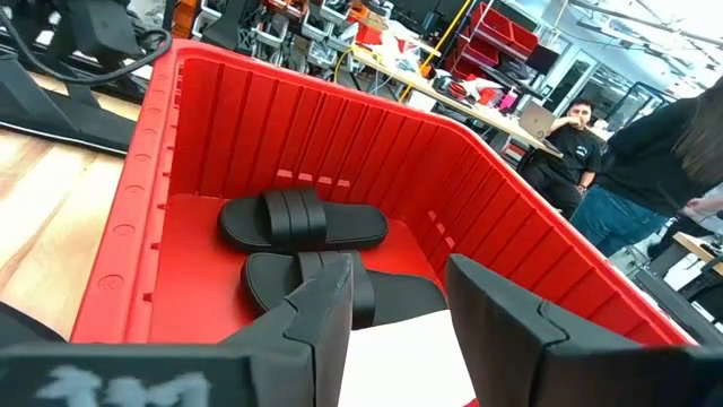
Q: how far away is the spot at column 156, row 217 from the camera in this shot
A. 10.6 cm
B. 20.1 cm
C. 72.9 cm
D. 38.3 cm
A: B
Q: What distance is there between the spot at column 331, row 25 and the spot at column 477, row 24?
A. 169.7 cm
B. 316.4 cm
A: B
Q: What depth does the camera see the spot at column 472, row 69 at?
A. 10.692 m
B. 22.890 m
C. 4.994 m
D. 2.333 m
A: C
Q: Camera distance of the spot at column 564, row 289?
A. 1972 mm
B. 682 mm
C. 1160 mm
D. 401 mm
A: D
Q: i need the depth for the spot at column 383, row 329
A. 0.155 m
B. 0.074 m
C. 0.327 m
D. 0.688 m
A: C
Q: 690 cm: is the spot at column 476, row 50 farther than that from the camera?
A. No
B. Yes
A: A
